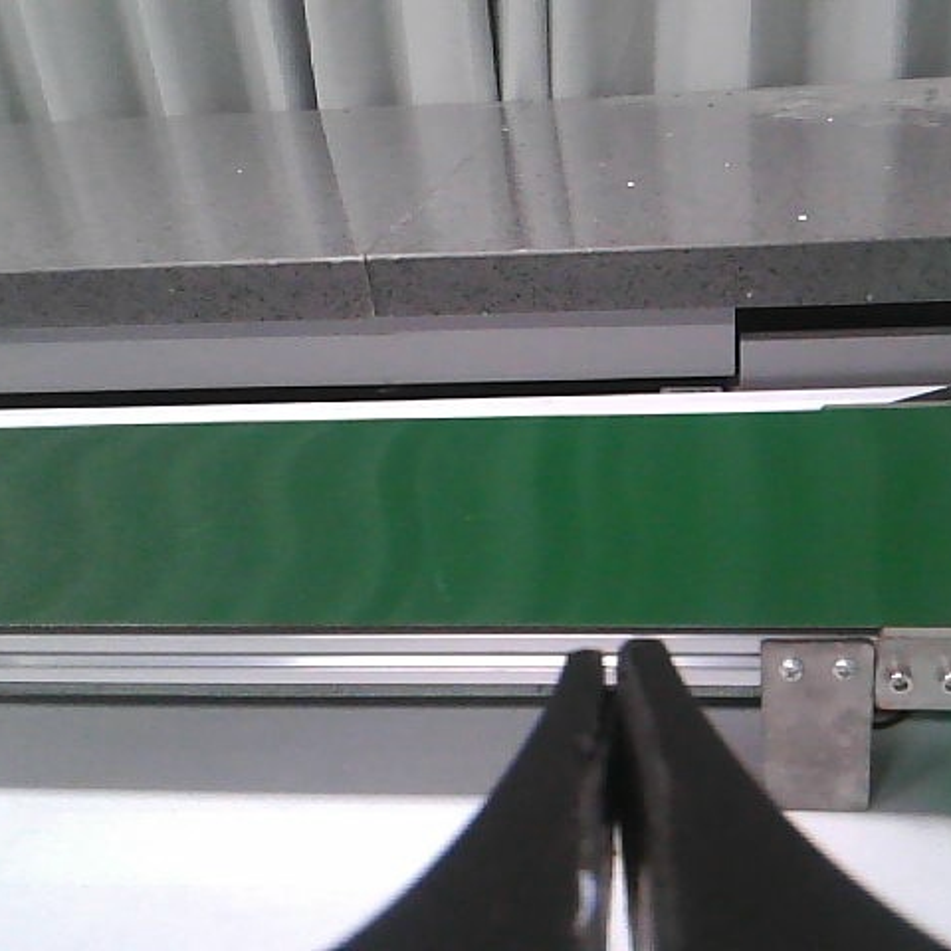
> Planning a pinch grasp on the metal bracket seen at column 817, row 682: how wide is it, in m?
About 0.033 metres.
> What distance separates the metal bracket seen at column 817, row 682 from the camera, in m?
About 0.300 metres.
